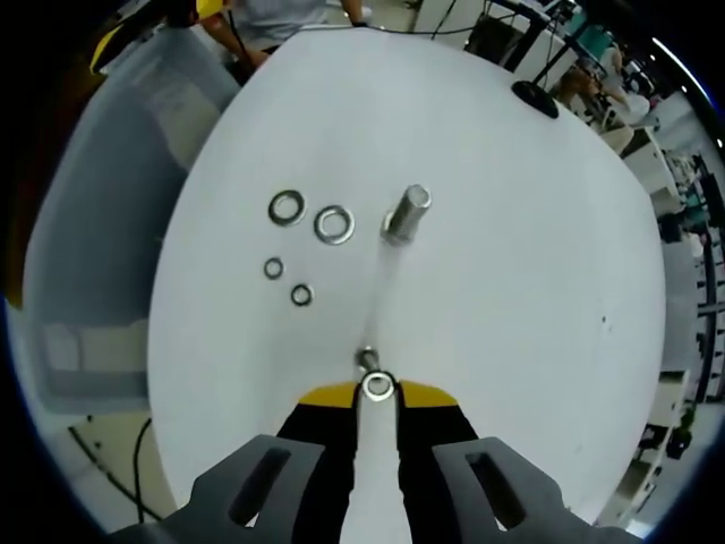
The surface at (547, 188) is 0 mm above the work surface.
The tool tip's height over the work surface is 66 mm.
